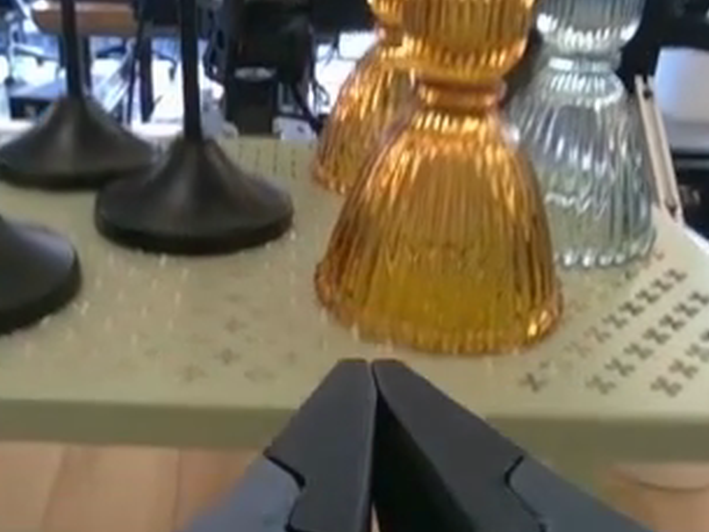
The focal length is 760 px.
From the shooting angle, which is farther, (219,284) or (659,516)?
(659,516)

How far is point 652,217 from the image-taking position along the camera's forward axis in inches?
10.70

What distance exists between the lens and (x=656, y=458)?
185mm

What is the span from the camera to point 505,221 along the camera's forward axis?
0.677ft

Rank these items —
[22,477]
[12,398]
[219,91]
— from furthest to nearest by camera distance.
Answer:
1. [219,91]
2. [22,477]
3. [12,398]

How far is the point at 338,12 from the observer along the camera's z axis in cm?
54.4

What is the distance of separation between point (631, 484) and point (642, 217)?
15.4 cm

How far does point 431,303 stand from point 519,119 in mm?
98

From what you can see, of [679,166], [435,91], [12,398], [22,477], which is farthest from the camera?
[679,166]

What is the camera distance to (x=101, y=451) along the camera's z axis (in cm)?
34.7

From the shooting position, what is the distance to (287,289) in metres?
0.217

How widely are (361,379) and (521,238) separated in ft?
0.397

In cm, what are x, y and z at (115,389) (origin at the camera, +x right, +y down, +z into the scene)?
(-5.5, 2.8, 16.8)

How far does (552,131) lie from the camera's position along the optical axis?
0.263 m

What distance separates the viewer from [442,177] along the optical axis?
20.5 centimetres

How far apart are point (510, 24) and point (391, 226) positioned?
0.060 meters

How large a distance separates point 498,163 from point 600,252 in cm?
7.0

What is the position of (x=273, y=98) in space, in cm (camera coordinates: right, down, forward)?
(-7.8, -15.9, 71.3)

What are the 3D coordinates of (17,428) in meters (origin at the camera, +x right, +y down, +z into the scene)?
(-0.077, 0.037, 0.166)

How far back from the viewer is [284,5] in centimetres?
55.2

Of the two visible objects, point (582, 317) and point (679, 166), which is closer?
point (582, 317)

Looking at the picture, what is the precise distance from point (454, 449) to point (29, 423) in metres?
0.123

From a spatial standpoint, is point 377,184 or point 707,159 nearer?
point 377,184
